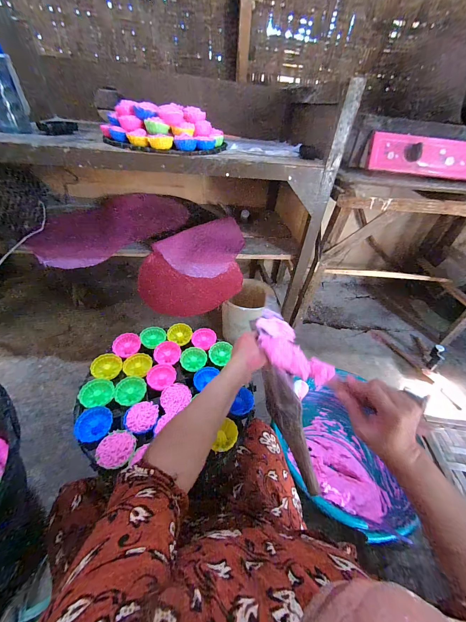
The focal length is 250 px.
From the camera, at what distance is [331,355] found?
3.770 ft

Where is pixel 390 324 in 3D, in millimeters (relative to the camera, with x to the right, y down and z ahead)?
(895, 73, 1386)

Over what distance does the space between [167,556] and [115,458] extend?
0.724 feet

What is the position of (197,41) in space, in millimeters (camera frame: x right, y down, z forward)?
(-142, -1074, 980)

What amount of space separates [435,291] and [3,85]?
1.910 meters

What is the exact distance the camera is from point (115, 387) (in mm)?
509

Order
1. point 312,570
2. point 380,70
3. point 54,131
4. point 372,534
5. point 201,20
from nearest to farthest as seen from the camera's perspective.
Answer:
point 312,570 < point 372,534 < point 54,131 < point 201,20 < point 380,70

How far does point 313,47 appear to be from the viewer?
3.321 ft

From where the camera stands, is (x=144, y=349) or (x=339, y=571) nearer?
(x=339, y=571)

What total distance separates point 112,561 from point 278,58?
1555 mm

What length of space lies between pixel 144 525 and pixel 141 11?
4.970 feet

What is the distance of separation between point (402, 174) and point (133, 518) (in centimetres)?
104.1

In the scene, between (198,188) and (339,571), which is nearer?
(339,571)

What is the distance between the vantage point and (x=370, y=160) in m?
0.751

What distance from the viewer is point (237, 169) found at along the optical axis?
2.191 ft

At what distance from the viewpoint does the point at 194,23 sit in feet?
3.119

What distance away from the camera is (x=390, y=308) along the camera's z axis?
4.892ft

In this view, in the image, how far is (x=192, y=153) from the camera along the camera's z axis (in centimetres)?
64.2

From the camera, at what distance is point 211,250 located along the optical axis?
0.860 meters

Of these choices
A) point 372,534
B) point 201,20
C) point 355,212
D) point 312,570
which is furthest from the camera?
point 355,212

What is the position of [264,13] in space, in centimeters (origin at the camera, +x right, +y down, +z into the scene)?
(12.1, -115.0, 94.8)

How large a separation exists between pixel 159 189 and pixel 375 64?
1.091 meters
